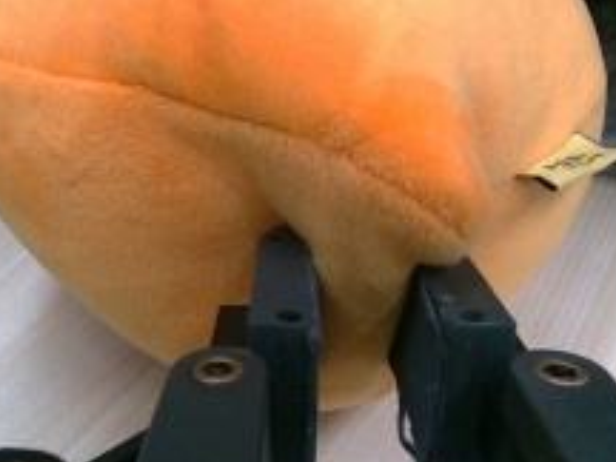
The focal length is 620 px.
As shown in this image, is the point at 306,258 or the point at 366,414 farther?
the point at 366,414

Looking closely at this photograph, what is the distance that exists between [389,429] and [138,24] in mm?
110

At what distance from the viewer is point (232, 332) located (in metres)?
0.088

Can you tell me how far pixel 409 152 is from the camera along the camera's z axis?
0.083 metres

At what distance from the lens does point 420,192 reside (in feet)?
0.276

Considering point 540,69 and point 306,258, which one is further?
point 540,69

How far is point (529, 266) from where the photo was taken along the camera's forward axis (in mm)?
132

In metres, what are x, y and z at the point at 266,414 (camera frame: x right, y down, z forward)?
(-0.004, 0.019, 0.064)

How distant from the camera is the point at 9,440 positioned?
0.138 meters

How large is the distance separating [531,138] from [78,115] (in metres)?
0.071

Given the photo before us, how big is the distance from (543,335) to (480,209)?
0.105m

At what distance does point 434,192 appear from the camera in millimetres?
84

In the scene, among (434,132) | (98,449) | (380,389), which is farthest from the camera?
(98,449)

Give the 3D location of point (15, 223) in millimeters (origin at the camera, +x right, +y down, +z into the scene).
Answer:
(-50, -1, 104)

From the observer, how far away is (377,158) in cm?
8.4

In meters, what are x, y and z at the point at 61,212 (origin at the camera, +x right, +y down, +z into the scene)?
(-0.039, -0.003, 0.098)

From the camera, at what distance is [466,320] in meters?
0.078

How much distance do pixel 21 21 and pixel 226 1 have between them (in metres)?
0.032

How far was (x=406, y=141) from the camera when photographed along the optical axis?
0.278 feet

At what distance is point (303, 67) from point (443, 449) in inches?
2.41

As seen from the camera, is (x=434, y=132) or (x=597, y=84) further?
(x=597, y=84)

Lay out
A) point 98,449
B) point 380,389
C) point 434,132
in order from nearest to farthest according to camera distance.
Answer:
point 434,132, point 380,389, point 98,449

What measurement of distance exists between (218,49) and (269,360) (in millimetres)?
54
